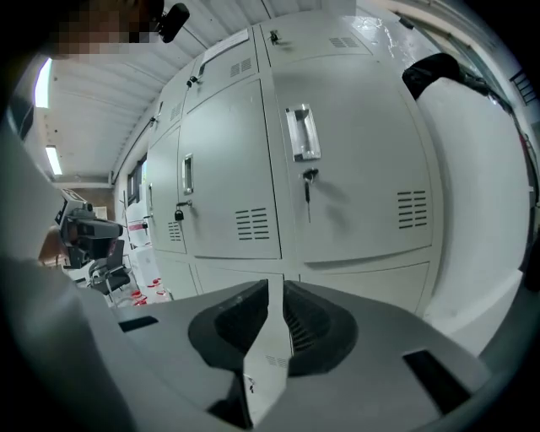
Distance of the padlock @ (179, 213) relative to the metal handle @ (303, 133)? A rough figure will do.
33cm
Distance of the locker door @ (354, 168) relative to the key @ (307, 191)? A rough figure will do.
9cm
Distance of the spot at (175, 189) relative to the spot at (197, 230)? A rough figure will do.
16cm
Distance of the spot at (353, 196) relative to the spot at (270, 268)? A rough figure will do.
21cm
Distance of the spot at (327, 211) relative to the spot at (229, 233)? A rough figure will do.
21cm
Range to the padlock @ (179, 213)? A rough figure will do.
28cm
